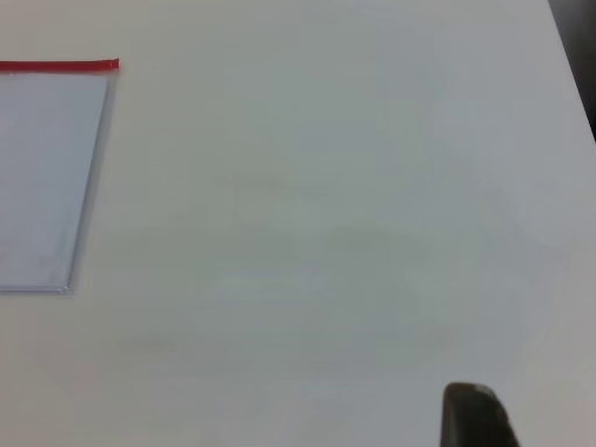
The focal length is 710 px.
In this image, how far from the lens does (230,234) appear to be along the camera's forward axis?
19.79 inches

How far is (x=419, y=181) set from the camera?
1.743ft

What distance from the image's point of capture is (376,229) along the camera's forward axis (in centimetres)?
50.5

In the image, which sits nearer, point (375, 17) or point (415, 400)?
point (415, 400)

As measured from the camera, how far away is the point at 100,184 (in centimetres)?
53.4

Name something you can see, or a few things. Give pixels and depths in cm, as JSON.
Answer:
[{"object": "bag", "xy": [5, 174], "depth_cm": 53.6}]

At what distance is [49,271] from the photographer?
492mm

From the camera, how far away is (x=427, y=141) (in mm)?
554

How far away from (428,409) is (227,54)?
1.134 feet

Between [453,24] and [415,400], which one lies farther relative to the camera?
[453,24]

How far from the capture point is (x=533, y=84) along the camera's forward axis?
0.59 metres

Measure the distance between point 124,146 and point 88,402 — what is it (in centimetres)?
21.1

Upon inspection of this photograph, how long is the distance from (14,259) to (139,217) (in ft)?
0.29

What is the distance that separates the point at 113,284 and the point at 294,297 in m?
0.12

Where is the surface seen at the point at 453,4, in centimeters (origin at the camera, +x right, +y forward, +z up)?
(13.8, 64.8, 19.6)

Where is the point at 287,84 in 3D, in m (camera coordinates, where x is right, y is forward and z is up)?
(-0.009, 0.595, 0.116)

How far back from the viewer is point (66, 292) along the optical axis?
18.84 inches
